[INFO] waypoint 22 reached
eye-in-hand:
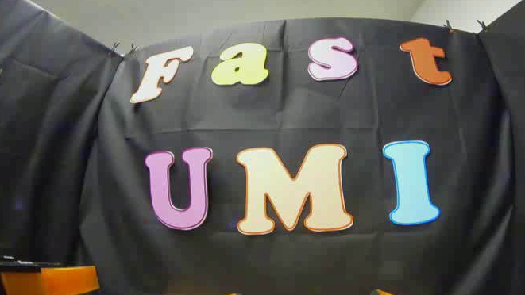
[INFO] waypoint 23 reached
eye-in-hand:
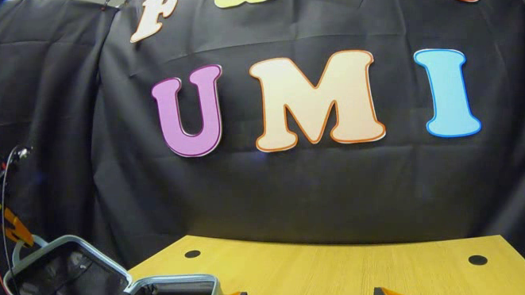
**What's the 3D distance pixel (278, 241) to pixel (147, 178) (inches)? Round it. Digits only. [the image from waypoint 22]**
21

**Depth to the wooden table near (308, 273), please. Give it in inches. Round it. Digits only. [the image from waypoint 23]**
21

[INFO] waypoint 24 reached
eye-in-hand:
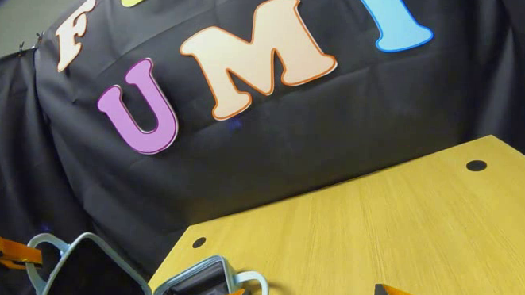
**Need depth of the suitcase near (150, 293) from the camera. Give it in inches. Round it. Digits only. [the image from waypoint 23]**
18

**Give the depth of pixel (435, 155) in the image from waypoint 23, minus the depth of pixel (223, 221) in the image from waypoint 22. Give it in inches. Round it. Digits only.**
-8

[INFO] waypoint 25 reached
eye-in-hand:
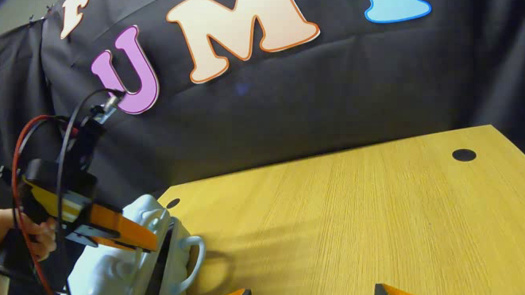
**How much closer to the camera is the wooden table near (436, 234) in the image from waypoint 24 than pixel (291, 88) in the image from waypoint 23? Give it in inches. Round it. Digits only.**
13

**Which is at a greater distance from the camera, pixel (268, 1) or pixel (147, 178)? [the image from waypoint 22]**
pixel (268, 1)

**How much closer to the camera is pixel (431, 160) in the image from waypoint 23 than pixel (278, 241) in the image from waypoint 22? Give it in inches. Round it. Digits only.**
6

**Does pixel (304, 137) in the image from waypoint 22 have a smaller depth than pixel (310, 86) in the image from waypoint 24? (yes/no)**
No

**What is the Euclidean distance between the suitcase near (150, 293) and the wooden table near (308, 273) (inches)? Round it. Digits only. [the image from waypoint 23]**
15

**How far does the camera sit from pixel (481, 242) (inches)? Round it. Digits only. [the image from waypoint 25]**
9

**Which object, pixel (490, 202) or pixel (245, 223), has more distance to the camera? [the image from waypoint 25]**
pixel (245, 223)

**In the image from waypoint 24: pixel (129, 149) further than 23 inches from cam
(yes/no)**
Yes

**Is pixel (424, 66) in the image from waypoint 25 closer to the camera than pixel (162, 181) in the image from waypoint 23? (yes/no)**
Yes

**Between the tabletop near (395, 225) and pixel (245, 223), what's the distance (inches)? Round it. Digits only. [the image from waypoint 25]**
12

